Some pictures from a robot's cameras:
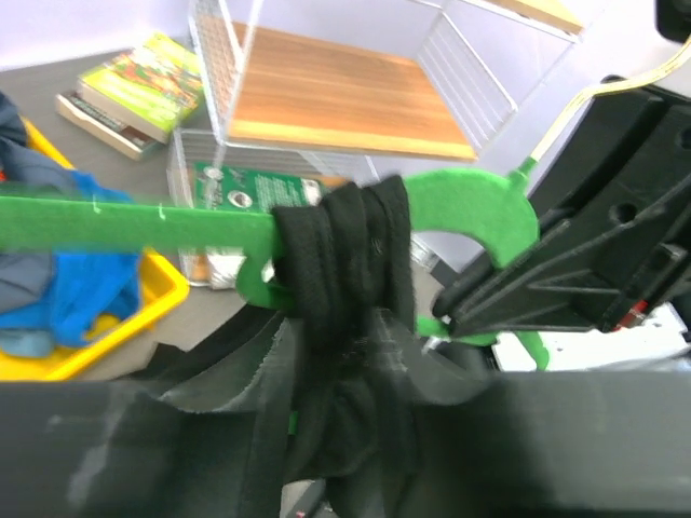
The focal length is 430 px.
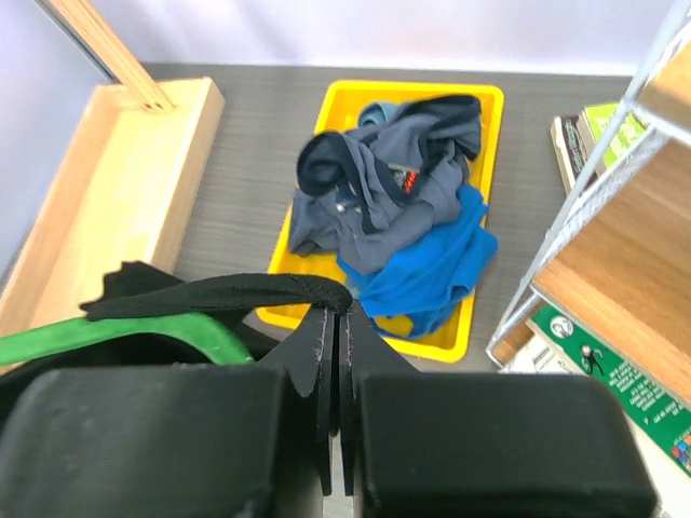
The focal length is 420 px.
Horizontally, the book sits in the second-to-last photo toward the left.
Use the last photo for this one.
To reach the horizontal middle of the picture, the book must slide left.
